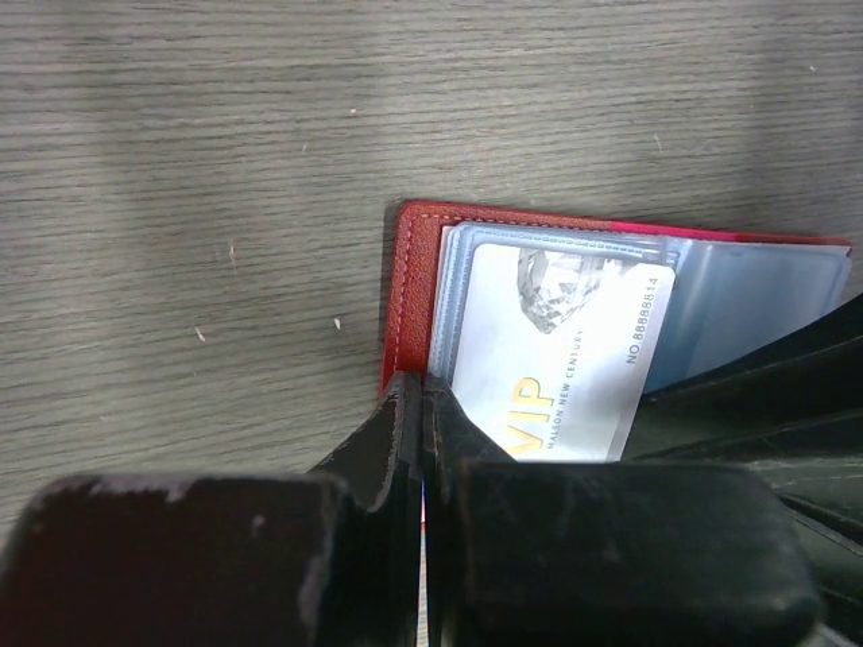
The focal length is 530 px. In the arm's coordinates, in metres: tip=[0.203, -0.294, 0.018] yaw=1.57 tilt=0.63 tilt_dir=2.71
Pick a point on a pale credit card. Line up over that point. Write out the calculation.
Pale credit card: at (561, 326)
Going straight down, the gripper lands at: (414, 382)
Gap right in the picture ≈ 0.039 m
Gap up in the picture ≈ 0.018 m
Picture right, in the arm's axes = (cos(yaw), sin(yaw)) = (cos(1.57), sin(1.57)) = (0.001, 1.000)
Picture up, in the arm's axes = (-sin(yaw), cos(yaw)) = (-1.000, 0.001)
Move = gap right × picture right + gap up × picture up = 0.039 × (0.001, 1.000) + 0.018 × (-1.000, 0.001) = (-0.018, 0.039) m
Goal = tip + move = (0.203, -0.294) + (-0.018, 0.039) = (0.185, -0.255) m
Length of the move = √((-0.018)² + 0.039²) = 0.043 m
Lined up before the move (within 0.02 m)? 0.043 ≥ 0.02, so no
